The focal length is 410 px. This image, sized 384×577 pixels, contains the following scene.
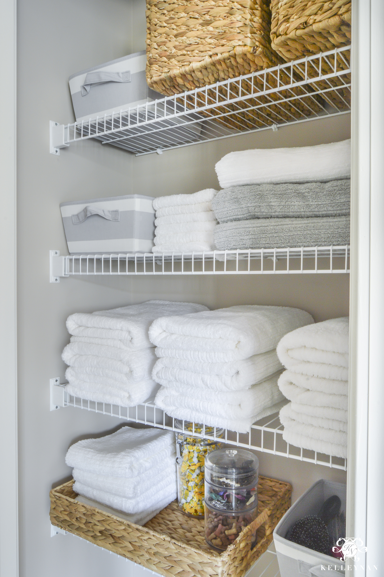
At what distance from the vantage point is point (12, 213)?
102 centimetres

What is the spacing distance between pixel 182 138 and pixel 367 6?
73 centimetres

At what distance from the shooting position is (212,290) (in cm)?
125

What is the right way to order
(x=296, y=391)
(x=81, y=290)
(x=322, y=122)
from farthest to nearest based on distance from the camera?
(x=81, y=290) → (x=322, y=122) → (x=296, y=391)

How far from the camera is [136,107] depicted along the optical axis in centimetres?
100

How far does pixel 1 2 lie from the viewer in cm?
97

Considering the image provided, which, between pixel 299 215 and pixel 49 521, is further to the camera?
pixel 49 521

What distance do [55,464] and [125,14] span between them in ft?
4.68

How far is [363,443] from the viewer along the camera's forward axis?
1.91ft

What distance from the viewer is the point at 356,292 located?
0.59 m

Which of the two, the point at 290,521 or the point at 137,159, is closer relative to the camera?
the point at 290,521

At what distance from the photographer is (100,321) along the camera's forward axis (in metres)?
1.09

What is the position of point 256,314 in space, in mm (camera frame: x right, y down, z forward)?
(146, 59, 944)

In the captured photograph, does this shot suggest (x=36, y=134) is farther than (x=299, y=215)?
Yes

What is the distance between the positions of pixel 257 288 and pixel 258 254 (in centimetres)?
24

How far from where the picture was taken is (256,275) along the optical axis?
46.2 inches

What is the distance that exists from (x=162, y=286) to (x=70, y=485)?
641 millimetres

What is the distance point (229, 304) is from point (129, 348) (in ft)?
1.13

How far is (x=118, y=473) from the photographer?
1021mm

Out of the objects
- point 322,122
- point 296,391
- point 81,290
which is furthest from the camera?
point 81,290

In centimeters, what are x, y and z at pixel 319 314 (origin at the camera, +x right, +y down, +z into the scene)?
(33, 7, 107)

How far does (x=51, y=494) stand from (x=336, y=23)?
125cm

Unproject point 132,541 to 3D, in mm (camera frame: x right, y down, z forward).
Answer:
(-137, 581, 949)
